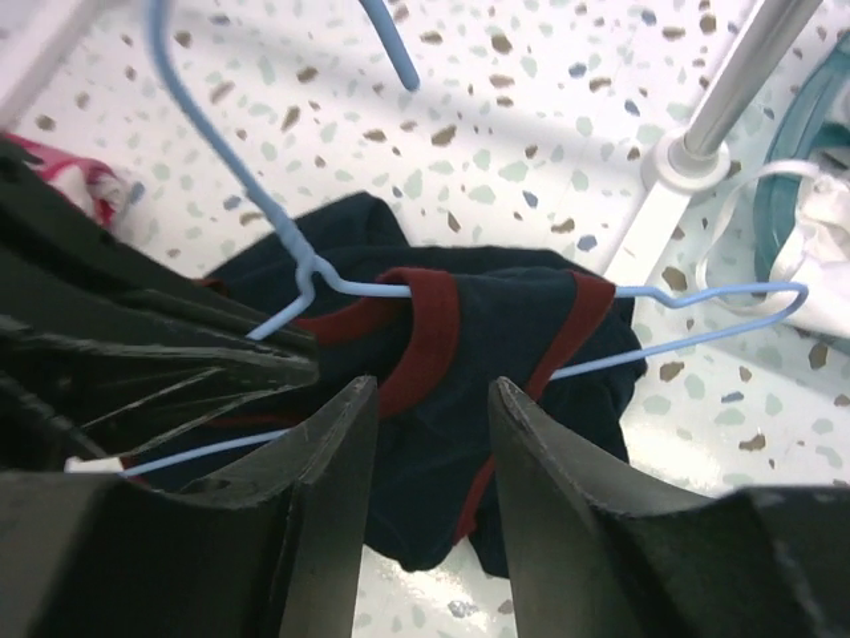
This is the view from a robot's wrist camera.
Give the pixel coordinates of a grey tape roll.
Not visible.
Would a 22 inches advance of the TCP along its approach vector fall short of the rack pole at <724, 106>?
No.
